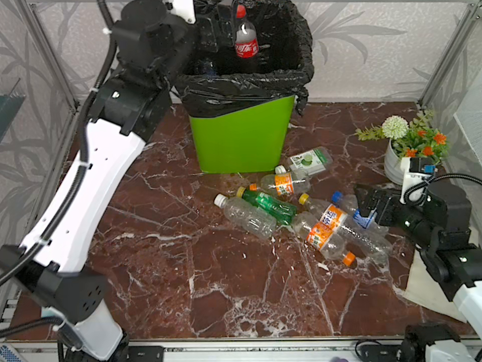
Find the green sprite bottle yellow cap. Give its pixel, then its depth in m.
(283, 211), 0.916 m
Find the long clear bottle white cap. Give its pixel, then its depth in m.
(240, 211), 0.921 m
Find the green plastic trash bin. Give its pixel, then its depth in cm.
(250, 137), 94.5 cm
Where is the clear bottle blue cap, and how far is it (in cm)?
(349, 223), 91.5 cm
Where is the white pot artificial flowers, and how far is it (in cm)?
(417, 138), 95.8 cm
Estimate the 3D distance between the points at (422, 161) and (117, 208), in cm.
74.1
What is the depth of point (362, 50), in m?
1.15
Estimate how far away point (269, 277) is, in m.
0.87
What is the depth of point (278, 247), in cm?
91.9
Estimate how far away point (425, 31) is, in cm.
109.4
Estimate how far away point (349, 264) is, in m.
0.87
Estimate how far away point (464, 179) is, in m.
1.09
